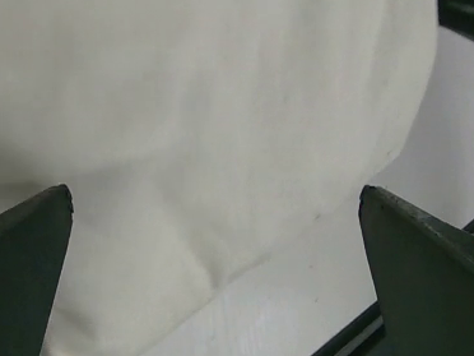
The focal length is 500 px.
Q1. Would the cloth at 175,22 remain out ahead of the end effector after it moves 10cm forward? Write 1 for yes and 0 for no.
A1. 0

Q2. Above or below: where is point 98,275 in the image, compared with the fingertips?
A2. below

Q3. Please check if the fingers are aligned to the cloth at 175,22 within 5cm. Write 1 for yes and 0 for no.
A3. 1

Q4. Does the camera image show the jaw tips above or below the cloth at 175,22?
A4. below

